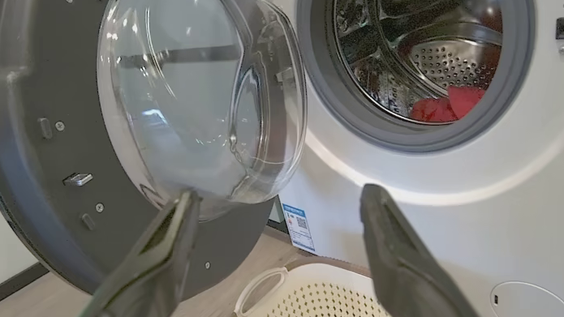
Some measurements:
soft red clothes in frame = yes
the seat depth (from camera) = seat not visible
